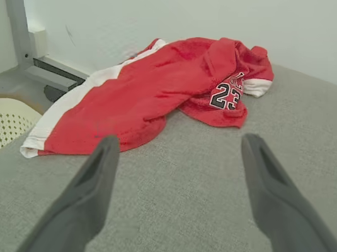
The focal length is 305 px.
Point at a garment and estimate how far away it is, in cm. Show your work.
Location: (158, 91)
Edges: (43, 115), (271, 68)
Size in the image = sqrt((271 - 43)**2 + (115 - 68)**2) = 233 px
Real size ~ 28.7 cm
Depth = focal length * real size / size in the image = 305 * 28.7 / 233 = 37.6 cm
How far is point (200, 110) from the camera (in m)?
0.347
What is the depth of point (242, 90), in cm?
36.9
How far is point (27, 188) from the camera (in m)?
0.269
